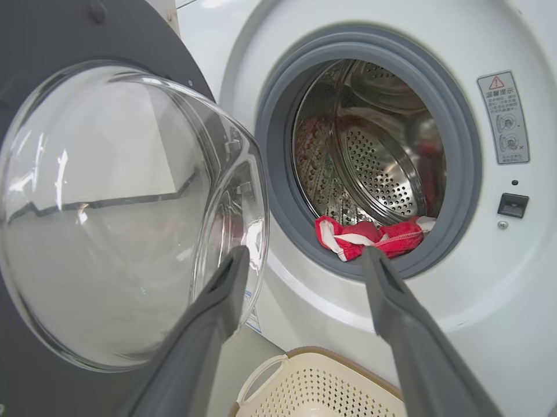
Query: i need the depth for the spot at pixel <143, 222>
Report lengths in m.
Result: 0.240 meters
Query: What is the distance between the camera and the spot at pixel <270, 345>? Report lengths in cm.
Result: 70.1 centimeters
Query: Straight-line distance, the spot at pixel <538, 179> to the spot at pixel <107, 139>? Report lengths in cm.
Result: 36.1 centimeters
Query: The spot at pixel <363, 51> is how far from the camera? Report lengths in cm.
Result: 30.8 centimeters
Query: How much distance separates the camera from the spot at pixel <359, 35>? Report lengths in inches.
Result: 12.1 inches
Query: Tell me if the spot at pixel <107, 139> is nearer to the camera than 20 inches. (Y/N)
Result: Y
